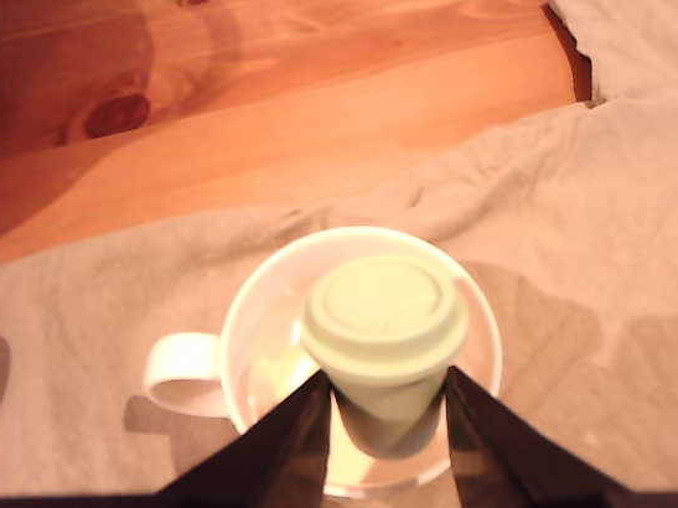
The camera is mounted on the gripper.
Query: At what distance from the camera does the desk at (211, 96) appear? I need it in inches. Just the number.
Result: 13
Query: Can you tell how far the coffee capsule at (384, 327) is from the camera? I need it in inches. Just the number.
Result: 4
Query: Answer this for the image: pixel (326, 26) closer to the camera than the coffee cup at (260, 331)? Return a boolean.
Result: False
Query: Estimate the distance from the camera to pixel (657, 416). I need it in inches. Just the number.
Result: 9
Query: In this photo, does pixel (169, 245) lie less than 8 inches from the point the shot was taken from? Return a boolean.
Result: False
